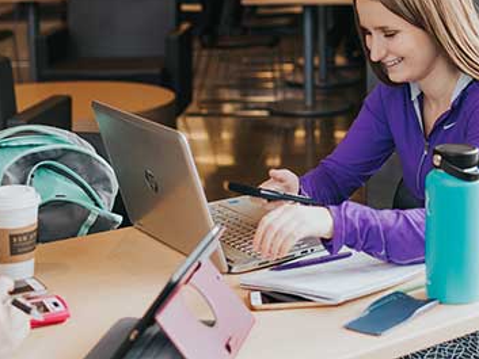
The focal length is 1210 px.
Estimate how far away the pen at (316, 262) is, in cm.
213.9
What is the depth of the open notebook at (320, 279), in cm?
202.3
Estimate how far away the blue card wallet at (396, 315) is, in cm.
187.7
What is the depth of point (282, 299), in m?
1.94
